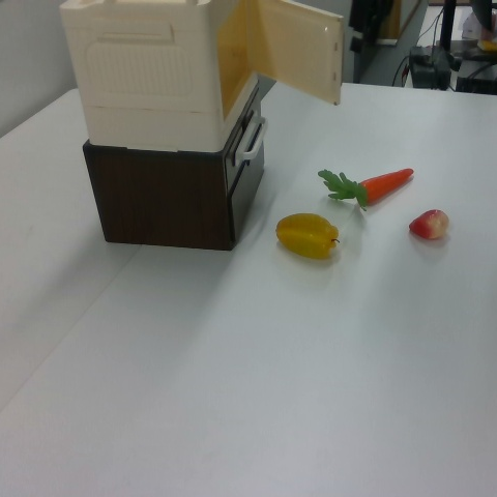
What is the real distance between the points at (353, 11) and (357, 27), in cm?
2.6
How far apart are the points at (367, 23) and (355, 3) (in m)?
0.047
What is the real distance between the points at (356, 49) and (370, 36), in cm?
6.9
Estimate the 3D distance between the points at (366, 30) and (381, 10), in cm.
6.4
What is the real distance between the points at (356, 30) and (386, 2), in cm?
7.2
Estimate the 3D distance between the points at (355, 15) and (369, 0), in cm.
3.3
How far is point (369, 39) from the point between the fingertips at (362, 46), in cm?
2.8
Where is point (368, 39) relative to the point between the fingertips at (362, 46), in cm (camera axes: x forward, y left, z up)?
1.9, -1.2, 1.7
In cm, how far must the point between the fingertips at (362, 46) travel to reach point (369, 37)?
2.9
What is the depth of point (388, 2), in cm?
106.3
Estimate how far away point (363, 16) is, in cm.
100.8
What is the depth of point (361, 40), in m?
1.062
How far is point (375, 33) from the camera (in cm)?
110.9
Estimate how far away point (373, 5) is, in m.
1.029
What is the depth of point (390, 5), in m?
1.095
